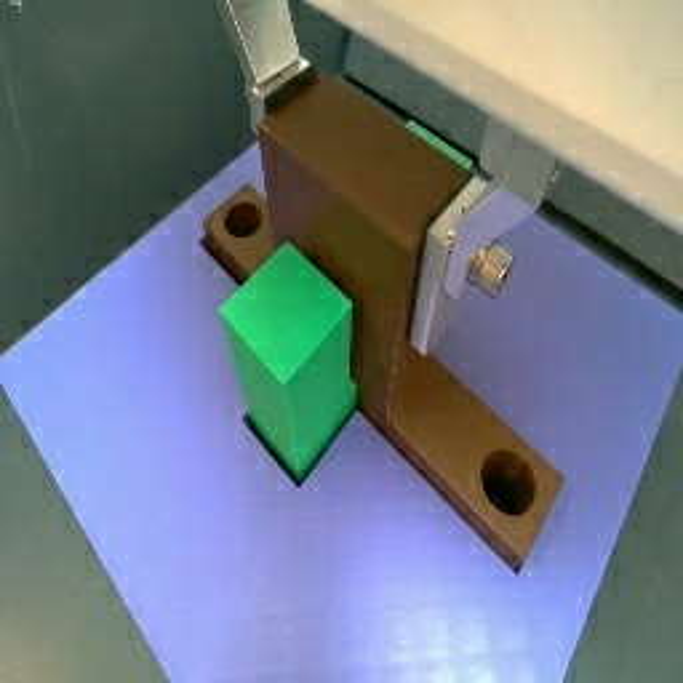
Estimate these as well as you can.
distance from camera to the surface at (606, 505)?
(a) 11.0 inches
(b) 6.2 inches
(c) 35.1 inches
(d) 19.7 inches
b
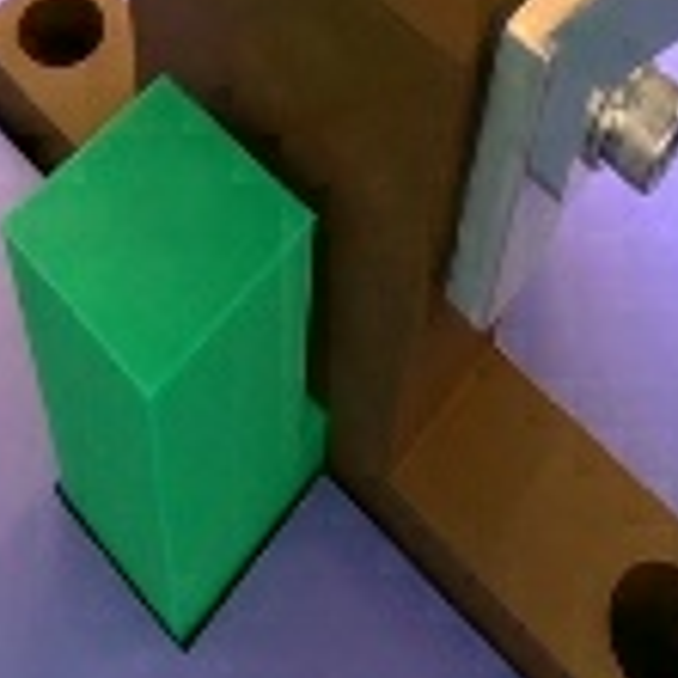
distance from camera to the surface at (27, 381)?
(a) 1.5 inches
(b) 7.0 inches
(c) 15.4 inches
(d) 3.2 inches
b
